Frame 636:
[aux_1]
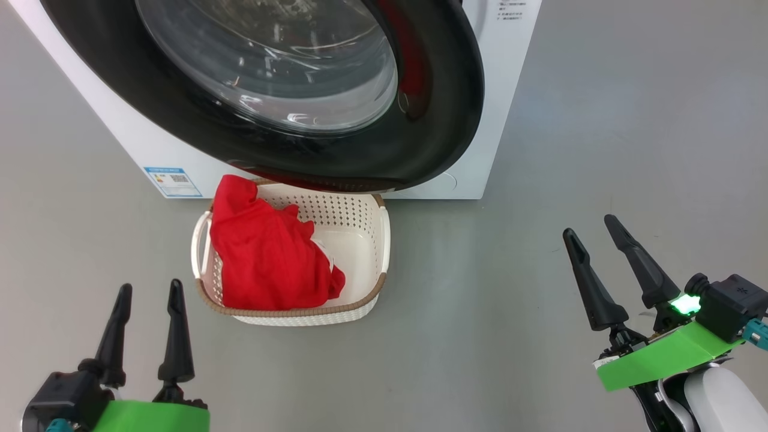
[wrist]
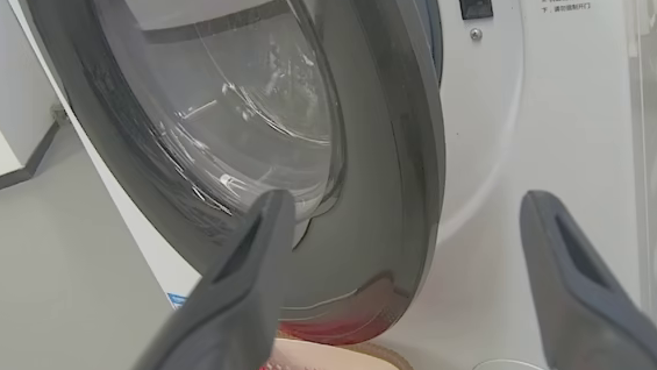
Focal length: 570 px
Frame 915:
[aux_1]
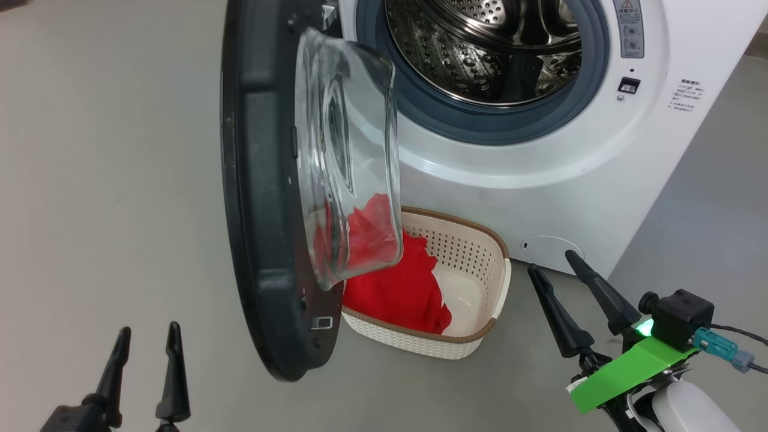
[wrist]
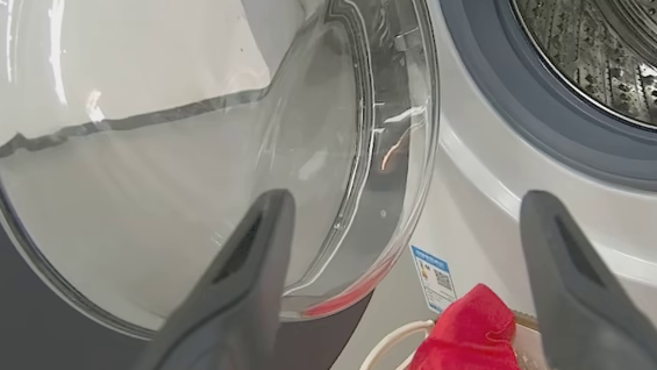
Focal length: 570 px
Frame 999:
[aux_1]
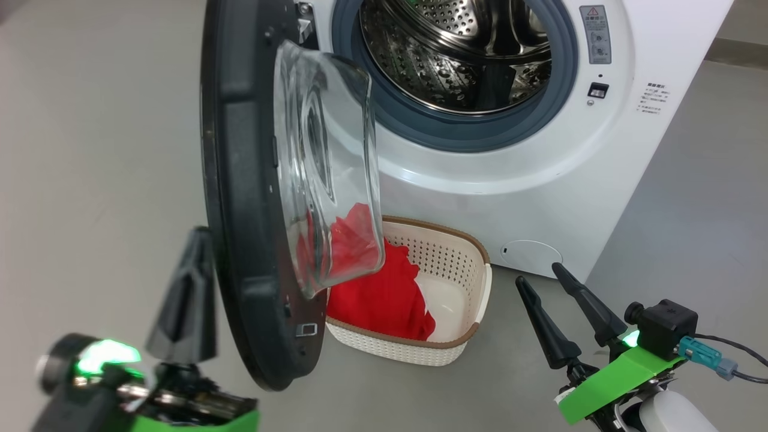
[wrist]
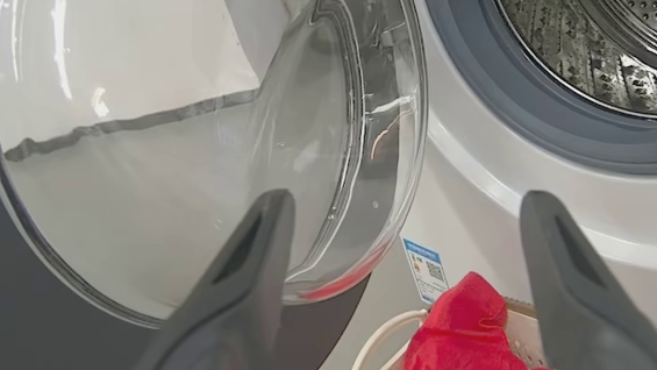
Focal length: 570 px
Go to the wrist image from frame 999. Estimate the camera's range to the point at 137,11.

I'd estimate 29.2 cm.

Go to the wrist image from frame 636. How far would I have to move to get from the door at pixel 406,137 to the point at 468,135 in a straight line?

16.4 cm or so.

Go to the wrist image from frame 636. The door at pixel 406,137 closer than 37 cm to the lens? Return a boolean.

true

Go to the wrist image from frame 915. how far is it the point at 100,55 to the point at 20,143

About 5.2 cm, straight-line.

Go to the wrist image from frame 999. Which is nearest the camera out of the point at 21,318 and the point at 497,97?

It looks like the point at 21,318 is nearer.

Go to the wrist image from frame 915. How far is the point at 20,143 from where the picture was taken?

25.4 cm.

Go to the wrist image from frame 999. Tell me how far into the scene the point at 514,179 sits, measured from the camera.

The point at 514,179 sits about 52.6 cm away.

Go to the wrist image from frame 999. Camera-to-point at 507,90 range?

It's 47.8 cm away.

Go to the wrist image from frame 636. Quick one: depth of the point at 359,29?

Its depth is about 24.5 cm.

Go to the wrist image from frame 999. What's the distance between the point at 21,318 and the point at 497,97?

Roughly 37.5 cm.

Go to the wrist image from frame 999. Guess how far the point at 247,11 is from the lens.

Depth: 33.4 cm.

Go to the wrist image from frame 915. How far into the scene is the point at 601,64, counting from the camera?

Its depth is about 62.2 cm.

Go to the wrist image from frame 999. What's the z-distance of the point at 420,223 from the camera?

66.3 cm.

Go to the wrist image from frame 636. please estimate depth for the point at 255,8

Depth: 47.3 cm.

